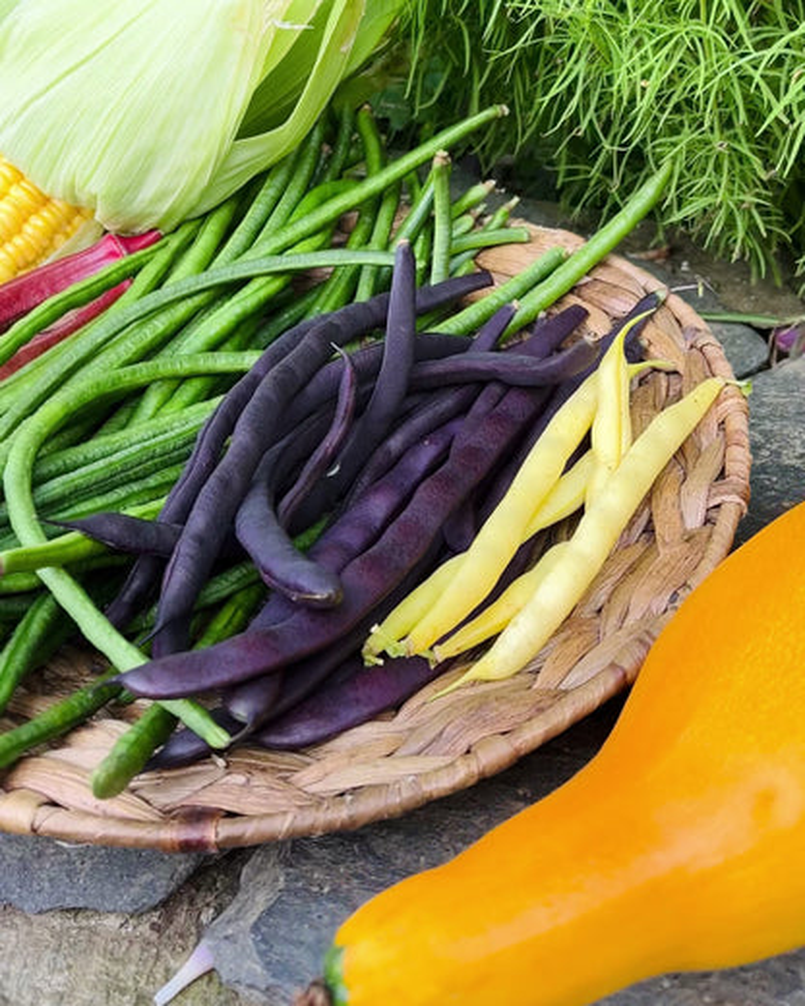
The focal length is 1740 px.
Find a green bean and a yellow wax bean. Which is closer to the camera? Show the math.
Green bean: at (380, 180), depth ≈ 66.5 cm
Yellow wax bean: at (595, 540), depth ≈ 53.0 cm
Compare the depths: 53.0 < 66.5
Closer to the camera: yellow wax bean
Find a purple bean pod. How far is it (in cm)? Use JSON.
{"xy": [355, 575], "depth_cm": 50.6}
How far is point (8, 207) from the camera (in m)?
0.698
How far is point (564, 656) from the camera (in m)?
0.517
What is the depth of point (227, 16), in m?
0.654
